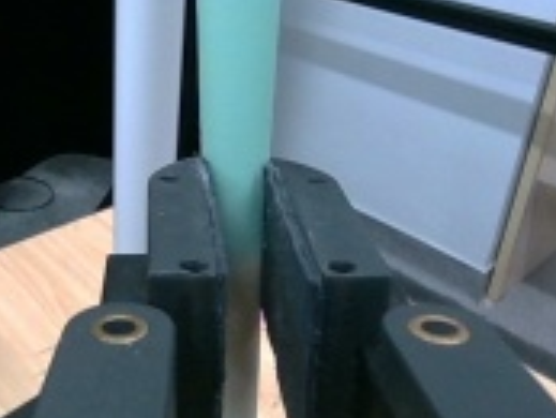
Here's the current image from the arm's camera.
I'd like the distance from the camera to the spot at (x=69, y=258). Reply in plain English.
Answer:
The spot at (x=69, y=258) sits 646mm from the camera.
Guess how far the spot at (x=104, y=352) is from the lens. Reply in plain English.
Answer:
The depth of the spot at (x=104, y=352) is 65mm.
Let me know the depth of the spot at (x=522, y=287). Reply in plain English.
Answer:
Along the camera's viewing axis, the spot at (x=522, y=287) is 1793mm out.
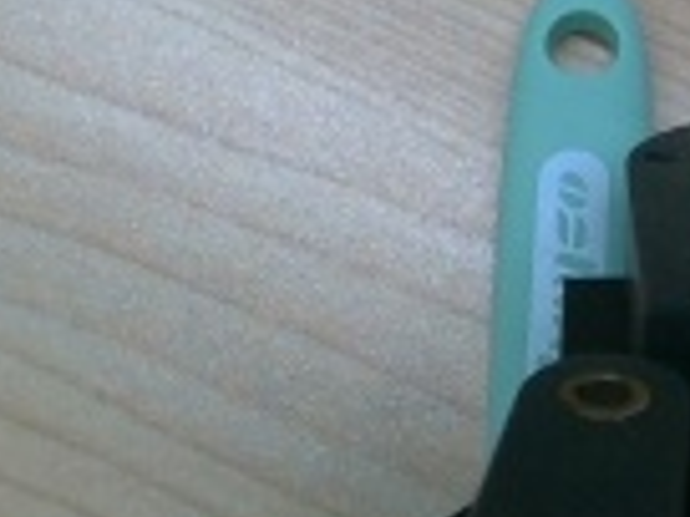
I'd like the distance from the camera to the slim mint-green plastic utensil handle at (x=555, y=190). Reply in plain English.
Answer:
The slim mint-green plastic utensil handle at (x=555, y=190) sits 98mm from the camera.
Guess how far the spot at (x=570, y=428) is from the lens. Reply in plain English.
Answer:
The depth of the spot at (x=570, y=428) is 68mm.
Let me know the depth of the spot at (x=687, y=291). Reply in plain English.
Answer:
Along the camera's viewing axis, the spot at (x=687, y=291) is 75mm out.
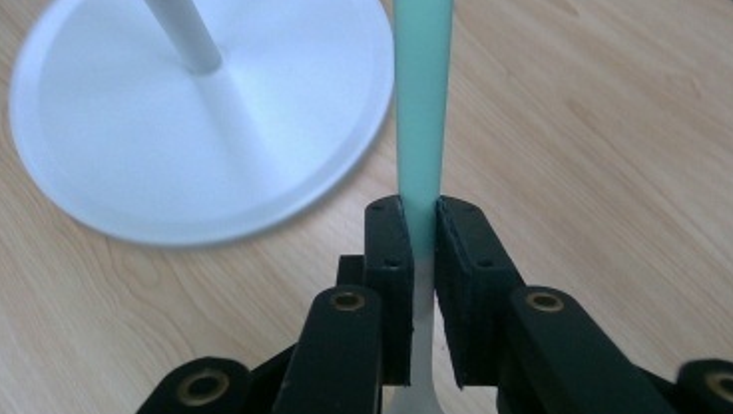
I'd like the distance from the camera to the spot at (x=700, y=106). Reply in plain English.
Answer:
The spot at (x=700, y=106) sits 234mm from the camera.
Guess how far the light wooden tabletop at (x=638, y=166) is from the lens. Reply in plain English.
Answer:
The depth of the light wooden tabletop at (x=638, y=166) is 223mm.
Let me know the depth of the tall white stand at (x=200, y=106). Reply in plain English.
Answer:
Along the camera's viewing axis, the tall white stand at (x=200, y=106) is 229mm out.
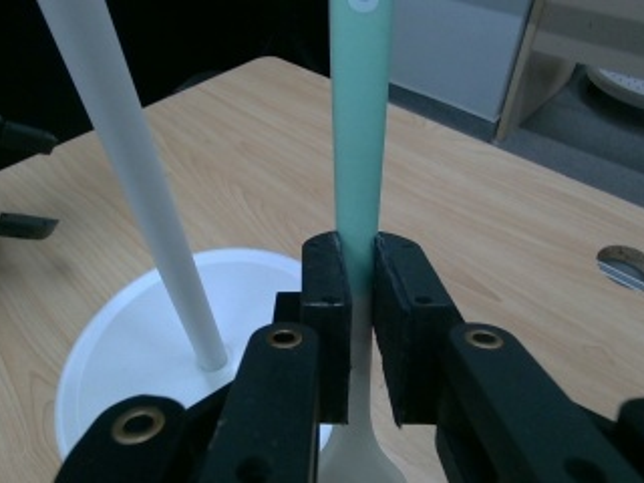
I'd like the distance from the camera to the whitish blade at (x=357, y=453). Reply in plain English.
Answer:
The whitish blade at (x=357, y=453) sits 132mm from the camera.
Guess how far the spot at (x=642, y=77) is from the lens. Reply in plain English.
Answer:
The depth of the spot at (x=642, y=77) is 1161mm.
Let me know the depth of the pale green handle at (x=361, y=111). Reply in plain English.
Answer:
Along the camera's viewing axis, the pale green handle at (x=361, y=111) is 82mm out.
